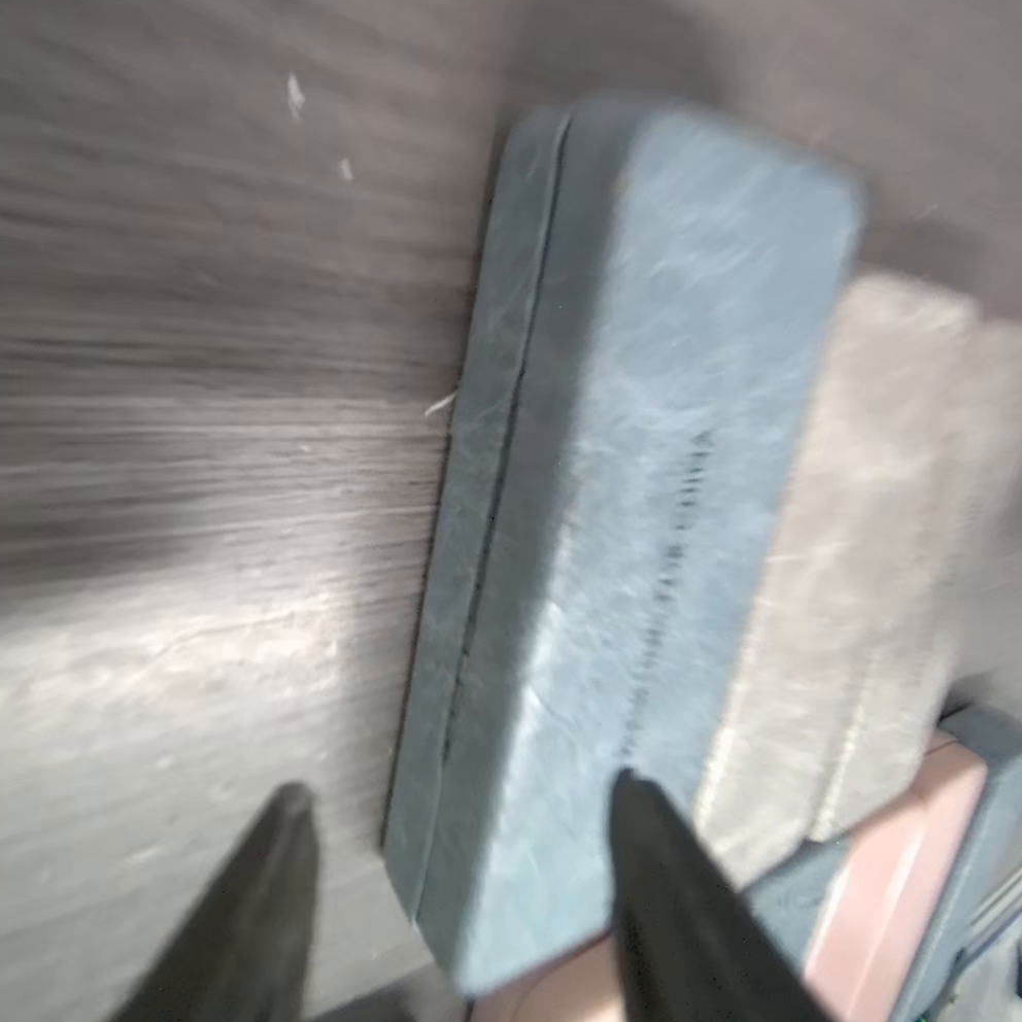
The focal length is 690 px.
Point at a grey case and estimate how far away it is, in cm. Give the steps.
Pixel: (871, 502)
Endpoints: (780, 858), (963, 297)
Size in pixels = sqrt((963 - 780)**2 + (858 - 297)**2) = 590 px
True size ~ 15.1 cm
Distance from the camera = focal length * true size / size in pixels = 690 * 15.1 / 590 = 17.7 cm
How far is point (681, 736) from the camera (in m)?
0.14
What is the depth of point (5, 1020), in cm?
11.9
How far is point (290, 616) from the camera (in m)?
0.13
